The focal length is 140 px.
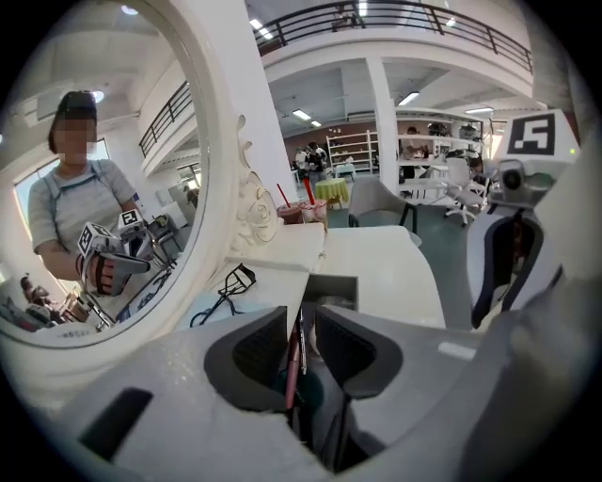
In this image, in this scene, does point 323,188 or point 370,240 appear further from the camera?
point 323,188

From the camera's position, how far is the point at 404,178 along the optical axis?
2342 mm

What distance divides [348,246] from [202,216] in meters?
0.41

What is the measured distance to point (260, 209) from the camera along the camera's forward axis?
1.039 feet

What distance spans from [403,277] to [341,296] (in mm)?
234

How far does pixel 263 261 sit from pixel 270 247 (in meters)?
0.17

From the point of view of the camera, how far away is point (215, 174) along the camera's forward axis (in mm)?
222

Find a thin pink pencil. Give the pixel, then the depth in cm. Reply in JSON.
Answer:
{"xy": [293, 362], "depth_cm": 12.5}

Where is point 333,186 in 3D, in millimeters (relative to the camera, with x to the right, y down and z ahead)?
(634, -973, 2658)

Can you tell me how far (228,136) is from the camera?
0.22 metres

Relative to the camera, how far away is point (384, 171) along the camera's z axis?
207.0 centimetres

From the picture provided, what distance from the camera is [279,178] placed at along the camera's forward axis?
1.596 feet

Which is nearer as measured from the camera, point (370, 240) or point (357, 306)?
point (357, 306)

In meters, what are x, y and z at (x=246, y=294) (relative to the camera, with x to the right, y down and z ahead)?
(-0.067, 0.072, 0.163)

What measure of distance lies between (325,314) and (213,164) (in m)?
0.29

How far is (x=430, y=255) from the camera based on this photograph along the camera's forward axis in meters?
1.31

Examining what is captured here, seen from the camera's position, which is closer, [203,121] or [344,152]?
[203,121]

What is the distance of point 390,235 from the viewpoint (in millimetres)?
448
